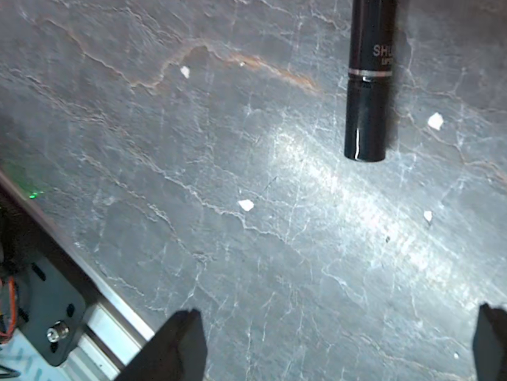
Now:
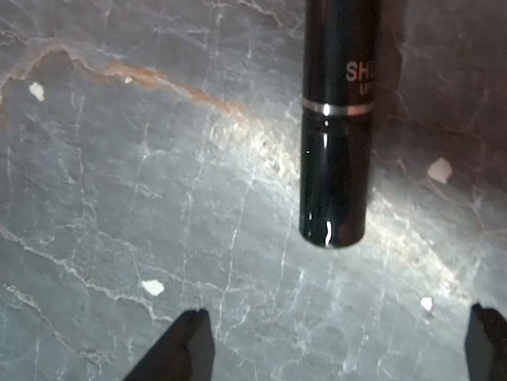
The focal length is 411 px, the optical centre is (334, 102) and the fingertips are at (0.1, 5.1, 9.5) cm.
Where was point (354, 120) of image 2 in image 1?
[378, 81]
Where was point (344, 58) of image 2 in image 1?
[372, 43]
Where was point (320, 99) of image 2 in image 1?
[359, 67]
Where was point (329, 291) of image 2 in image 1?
[362, 207]
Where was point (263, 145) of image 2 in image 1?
[323, 105]
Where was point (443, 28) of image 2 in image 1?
[436, 29]
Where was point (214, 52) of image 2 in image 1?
[296, 45]
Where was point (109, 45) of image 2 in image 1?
[232, 42]
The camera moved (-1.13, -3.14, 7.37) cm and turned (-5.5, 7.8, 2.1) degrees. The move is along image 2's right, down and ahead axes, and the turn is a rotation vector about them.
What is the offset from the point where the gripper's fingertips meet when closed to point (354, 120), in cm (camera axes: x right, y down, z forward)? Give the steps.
In image 1: (378, 81)
Lens distortion: small
Corrected for the turn = (378, 81) rotated by (5.5, -7.8, -2.1) degrees = (320, 41)
Parallax in y = 41 - 120 = -79 px
Pixels from centre = 41 - 102 = -61 px
Depth = (focal length × move down - pixels from centre × move ahead) / parallax = (411 × (-3.14) - (-61) × 7.37) / (-79) = (-1290.54 - (-449.57)) / (-79) = -840.97 / (-79) = 10.6 cm
Right of the camera = (x - centre x) × depth / focal length = (354 - 334) × 10.6 / 411 = 0.5 cm
Down from the camera = (y - centre y) × depth / focal length = (120 - 102) × 10.6 / 411 = 0.5 cm
Offset = (right, down, depth) - fingertips = (0.5, 0.5, 10.6) - (0.1, 5.1, 9.5) = (0.4, -4.6, 1.1) cm
If I closed now, would that point be between the fingertips? no
